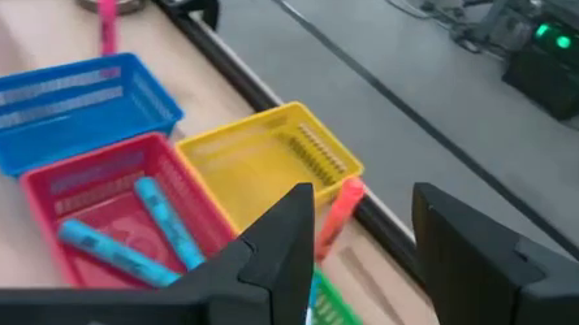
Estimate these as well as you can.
Prompt: Suppose the blue bin seen at [56, 111] moved straight down the image without any sideways drift. Would it end up in the left half of the frame?
A: no
B: yes
Response: B: yes

Prompt: If the column index for the blue marker seen at [77, 233] were accidentally copied from the orange marker seen at [351, 193], would it be too small or too large, with columns numbered left to right?
A: too large
B: too small
Response: A: too large

Prompt: If you subtract the horizontal image position of the blue marker seen at [77, 233] from that of the orange marker seen at [351, 193], measured from the left edge, is the result positive?
A: yes
B: no
Response: A: yes

Prompt: If you covered the right half of this photo with your hand, would most of the blue bin seen at [56, 111] still be visible?
A: yes
B: no
Response: A: yes

